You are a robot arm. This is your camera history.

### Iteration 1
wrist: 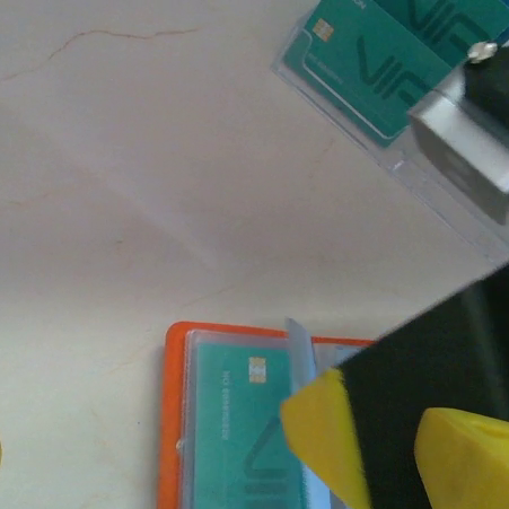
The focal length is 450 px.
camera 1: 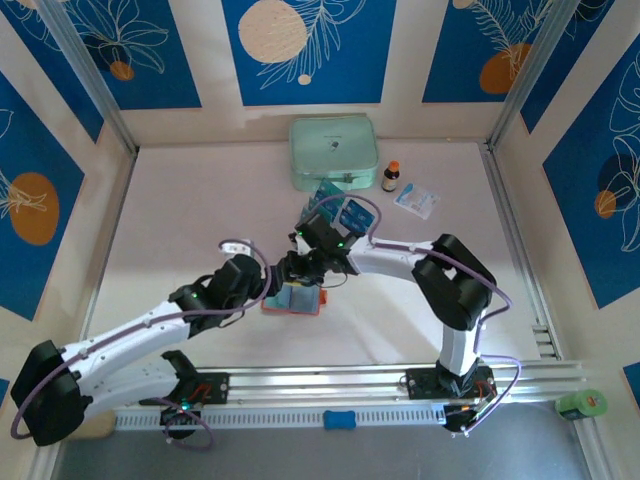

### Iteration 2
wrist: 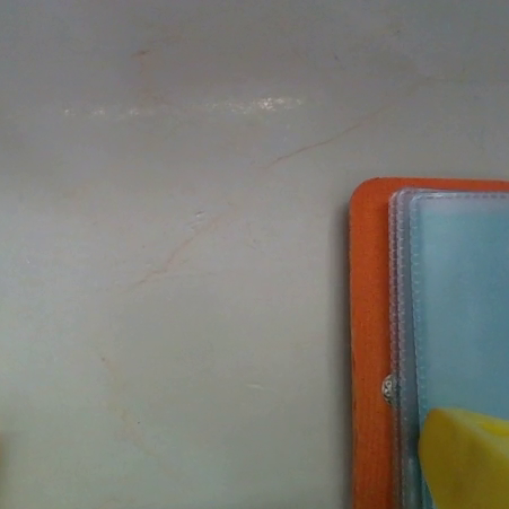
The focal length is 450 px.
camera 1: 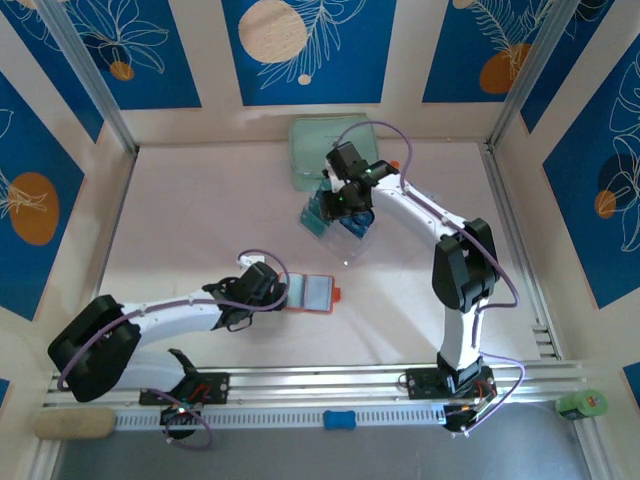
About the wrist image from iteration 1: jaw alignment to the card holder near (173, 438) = 1.3 cm left; 7.1 cm down
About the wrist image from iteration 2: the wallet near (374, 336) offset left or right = 4.0 cm right
